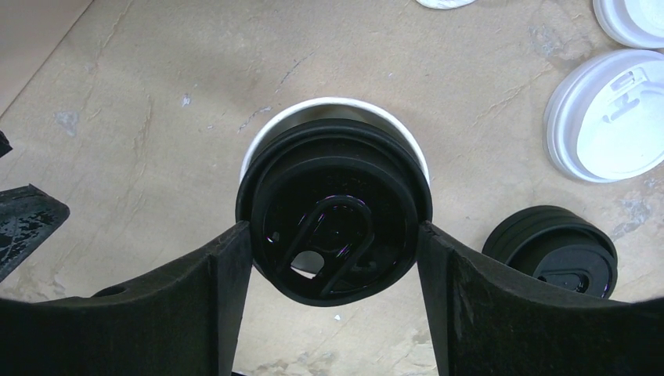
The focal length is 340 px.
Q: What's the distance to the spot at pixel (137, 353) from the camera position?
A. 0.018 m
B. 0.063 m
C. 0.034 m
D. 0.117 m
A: B
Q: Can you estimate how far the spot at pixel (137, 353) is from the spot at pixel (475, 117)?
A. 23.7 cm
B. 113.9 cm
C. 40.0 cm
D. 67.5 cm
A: A
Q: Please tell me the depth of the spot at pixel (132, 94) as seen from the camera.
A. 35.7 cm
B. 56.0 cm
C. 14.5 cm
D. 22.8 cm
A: D
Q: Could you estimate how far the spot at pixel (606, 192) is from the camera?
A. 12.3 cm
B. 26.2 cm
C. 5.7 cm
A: B
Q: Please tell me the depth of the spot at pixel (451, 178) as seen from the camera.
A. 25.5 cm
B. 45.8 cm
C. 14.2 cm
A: A
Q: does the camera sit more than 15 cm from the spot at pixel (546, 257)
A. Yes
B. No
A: A
